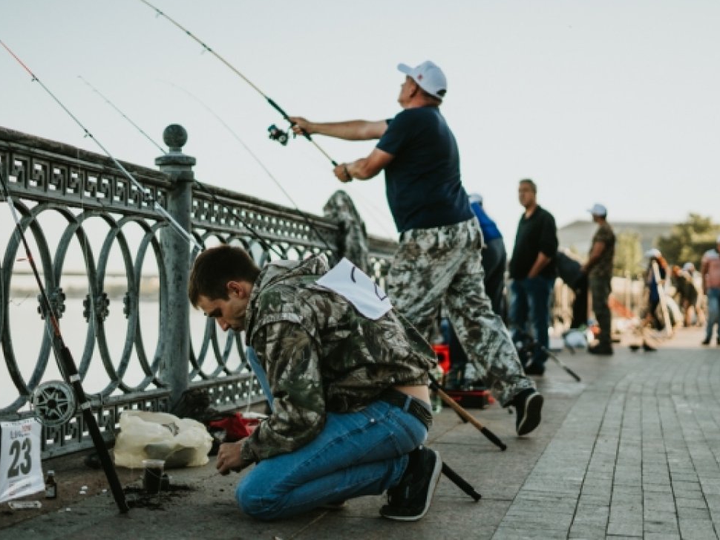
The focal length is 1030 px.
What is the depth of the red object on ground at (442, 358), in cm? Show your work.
Endpoints: (438, 343), (446, 373)
True size ~ 27.6 cm
Size in pixels = sqrt((446 - 438)**2 + (373 - 343)**2) = 31 px
Distance = focal length * true size / size in pixels = 1030 * 27.6 / 31 = 917.0 cm
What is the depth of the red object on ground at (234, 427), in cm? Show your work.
Endpoints: (207, 425), (260, 420)
True size ~ 31.2 cm
Size in pixels = sqrt((260 - 207)**2 + (425 - 420)**2) = 53 px
Distance = focal length * true size / size in pixels = 1030 * 31.2 / 53 = 606.3 cm
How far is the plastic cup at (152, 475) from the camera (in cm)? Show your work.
Endpoints: (154, 459), (152, 494)
True size ~ 15.5 cm
Size in pixels = sqrt((154 - 152)**2 + (494 - 459)**2) = 35 px
Distance = focal length * true size / size in pixels = 1030 * 15.5 / 35 = 456.1 cm
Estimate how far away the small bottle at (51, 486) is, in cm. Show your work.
Endpoints: (51, 470), (51, 499)
True size ~ 12.4 cm
Size in pixels = 499 - 470 = 29 px
Distance = focal length * true size / size in pixels = 1030 * 12.4 / 29 = 440.4 cm
